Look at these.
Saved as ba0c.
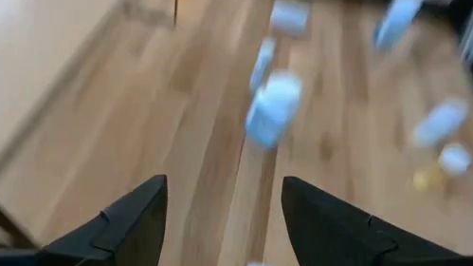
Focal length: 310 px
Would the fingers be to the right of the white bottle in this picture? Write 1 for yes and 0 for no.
0
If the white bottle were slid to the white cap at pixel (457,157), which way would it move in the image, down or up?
down
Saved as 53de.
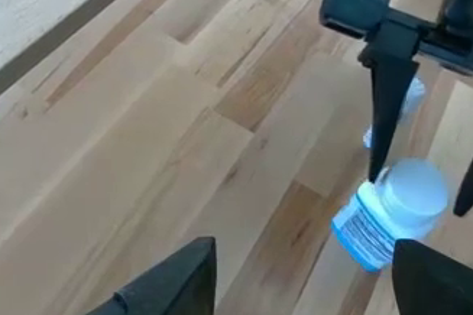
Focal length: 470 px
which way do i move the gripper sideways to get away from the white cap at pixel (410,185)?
left
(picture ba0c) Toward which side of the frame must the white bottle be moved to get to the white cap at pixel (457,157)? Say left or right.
right
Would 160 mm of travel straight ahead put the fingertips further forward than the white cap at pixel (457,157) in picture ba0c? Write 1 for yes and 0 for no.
0
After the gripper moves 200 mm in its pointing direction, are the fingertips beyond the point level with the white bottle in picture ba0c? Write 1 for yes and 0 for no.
0
